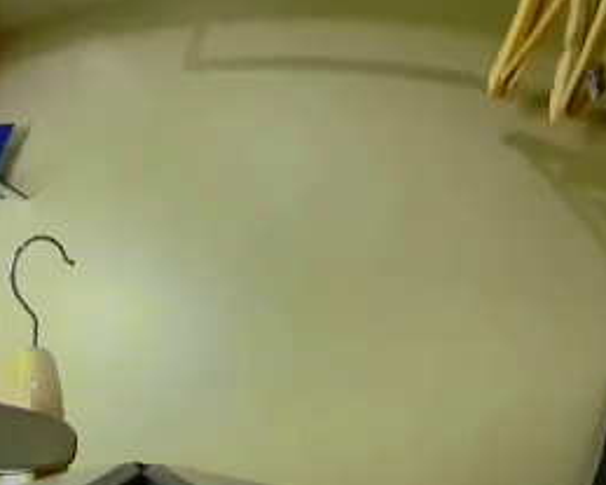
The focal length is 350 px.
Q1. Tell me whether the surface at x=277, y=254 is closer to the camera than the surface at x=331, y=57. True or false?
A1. True.

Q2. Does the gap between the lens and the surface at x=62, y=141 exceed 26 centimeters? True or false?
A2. True.

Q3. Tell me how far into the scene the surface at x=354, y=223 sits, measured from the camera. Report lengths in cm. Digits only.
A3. 54.1

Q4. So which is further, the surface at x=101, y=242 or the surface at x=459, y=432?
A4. surface at x=101, y=242

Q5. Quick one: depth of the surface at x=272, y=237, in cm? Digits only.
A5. 53.5

